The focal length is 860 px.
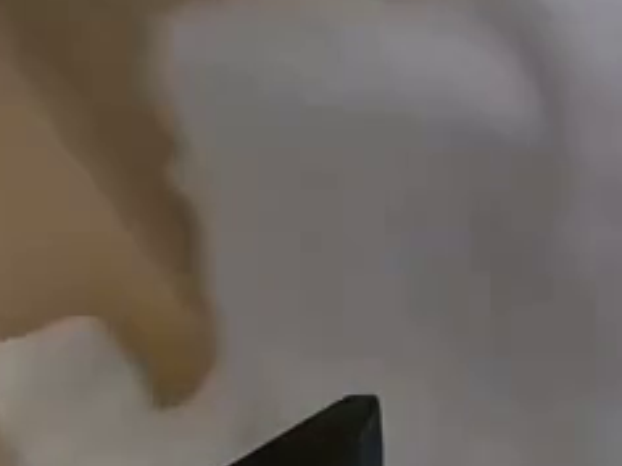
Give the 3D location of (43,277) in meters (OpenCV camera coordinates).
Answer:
(-0.064, 0.012, 0.235)

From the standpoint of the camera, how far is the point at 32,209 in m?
0.234

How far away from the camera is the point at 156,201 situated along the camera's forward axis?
0.229 meters

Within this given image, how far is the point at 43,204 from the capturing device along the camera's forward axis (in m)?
0.234

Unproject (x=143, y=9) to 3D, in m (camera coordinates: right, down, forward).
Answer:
(-0.038, -0.054, 0.226)

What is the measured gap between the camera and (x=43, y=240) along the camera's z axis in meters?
0.234

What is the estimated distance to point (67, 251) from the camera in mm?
233

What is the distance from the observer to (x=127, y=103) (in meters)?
0.228

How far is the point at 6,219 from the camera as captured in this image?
235 millimetres

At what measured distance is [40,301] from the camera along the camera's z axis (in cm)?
23.5

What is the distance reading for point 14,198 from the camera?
235 mm

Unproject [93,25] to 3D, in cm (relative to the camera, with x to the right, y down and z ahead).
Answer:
(-5.0, -5.0, 22.9)
